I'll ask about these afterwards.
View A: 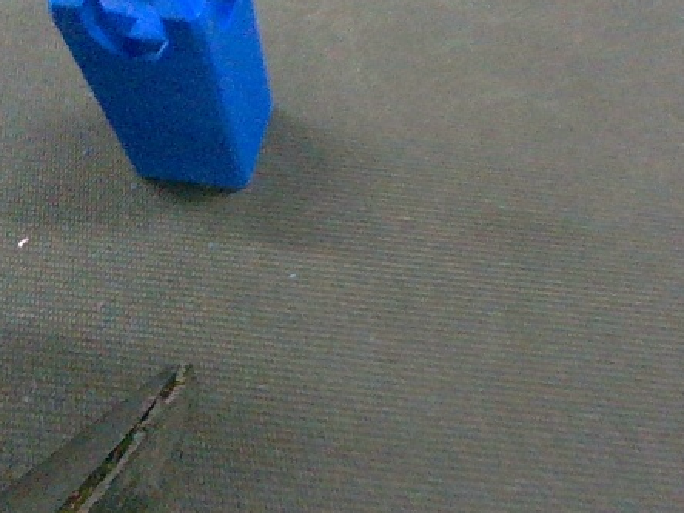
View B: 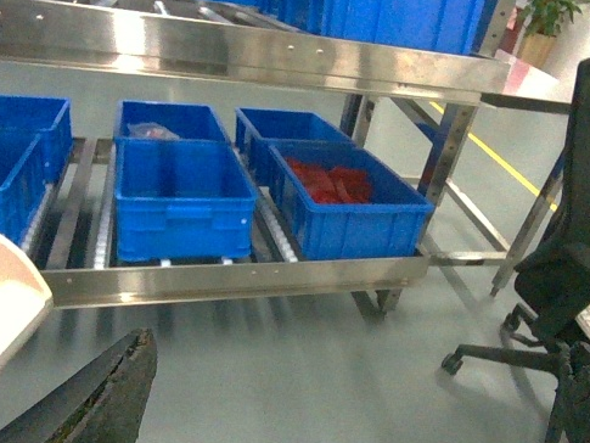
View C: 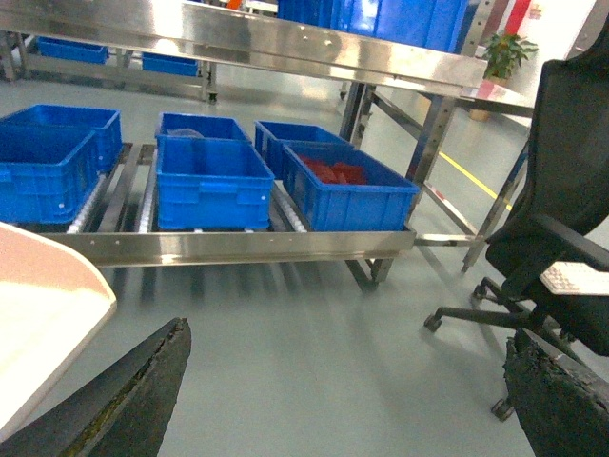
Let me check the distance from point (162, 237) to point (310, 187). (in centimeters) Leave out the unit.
46.9

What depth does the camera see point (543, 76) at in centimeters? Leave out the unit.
106.0

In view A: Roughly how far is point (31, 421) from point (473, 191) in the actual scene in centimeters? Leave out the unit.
17.6

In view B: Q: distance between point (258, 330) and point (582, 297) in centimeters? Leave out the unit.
89.8

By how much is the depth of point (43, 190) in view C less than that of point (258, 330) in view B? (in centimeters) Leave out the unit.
54.7

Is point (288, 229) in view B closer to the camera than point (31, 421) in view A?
no

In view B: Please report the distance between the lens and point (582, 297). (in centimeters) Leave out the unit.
105.9

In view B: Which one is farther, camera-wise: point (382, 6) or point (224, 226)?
point (224, 226)

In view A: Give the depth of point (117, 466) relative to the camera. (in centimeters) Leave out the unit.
8.2

